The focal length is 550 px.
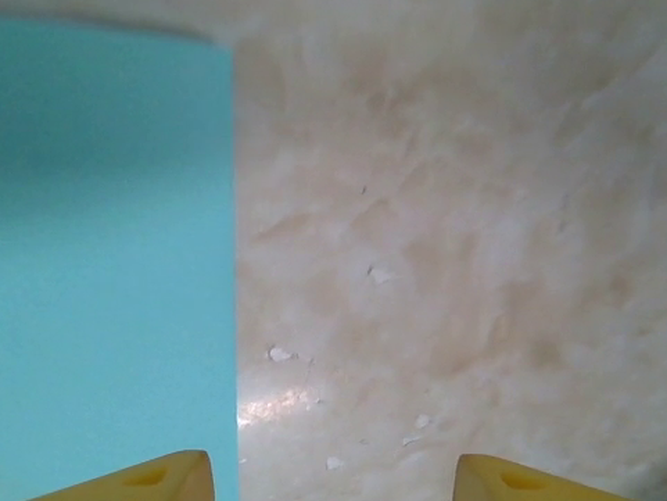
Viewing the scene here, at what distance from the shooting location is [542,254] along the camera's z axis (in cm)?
27.2

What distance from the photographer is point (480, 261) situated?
249 millimetres

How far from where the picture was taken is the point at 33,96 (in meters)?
0.150

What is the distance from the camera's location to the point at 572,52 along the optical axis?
0.266 metres

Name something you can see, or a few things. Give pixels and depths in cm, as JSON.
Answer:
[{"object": "paper", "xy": [61, 290], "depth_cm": 15.8}]

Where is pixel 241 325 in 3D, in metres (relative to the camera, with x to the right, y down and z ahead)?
(-0.032, 0.026, 0.190)

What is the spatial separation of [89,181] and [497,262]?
17.8 centimetres

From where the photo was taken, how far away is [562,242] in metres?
0.279

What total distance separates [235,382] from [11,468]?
0.236 feet

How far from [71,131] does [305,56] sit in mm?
82

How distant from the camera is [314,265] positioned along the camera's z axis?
0.203 metres

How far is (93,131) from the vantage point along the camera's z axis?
159 mm

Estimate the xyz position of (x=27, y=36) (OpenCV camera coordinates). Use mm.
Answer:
(-83, -57, 148)

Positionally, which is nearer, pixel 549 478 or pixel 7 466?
pixel 549 478

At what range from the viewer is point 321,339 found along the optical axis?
0.683 ft

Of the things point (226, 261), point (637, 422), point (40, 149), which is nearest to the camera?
point (40, 149)

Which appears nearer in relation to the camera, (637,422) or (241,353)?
(241,353)

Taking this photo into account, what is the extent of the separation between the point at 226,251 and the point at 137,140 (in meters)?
0.045
